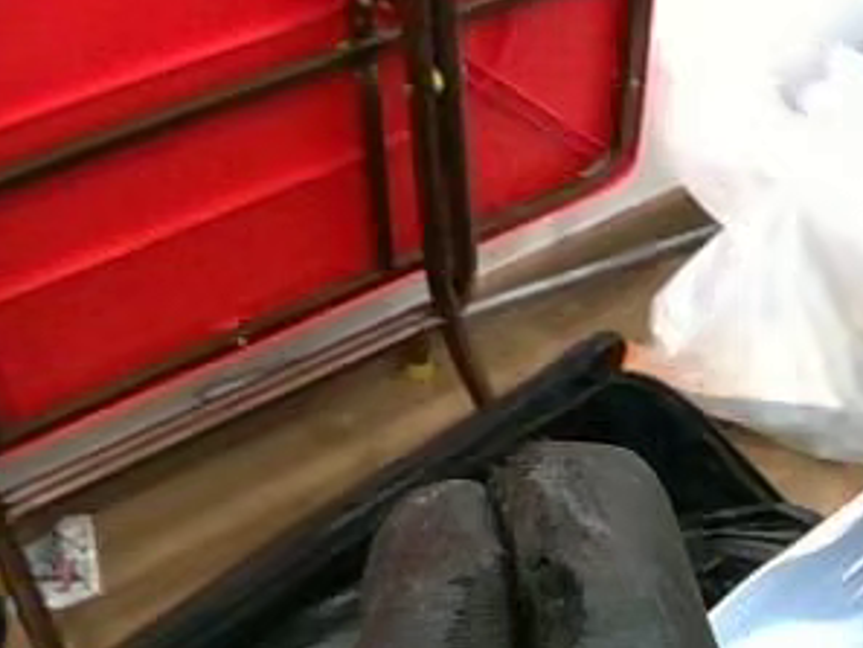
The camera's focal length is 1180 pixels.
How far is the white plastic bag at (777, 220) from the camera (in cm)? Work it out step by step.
True size ≈ 32.6 cm
Edges: (756, 90), (817, 454)
Size in the image = √((817 − 756)² + (454 − 90)²) = 369 px
Distance = focal length × true size / size in the image = 1180 × 32.6 / 369 = 104.2 cm
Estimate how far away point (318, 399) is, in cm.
114.8
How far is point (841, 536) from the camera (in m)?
0.418
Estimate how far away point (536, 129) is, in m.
0.978
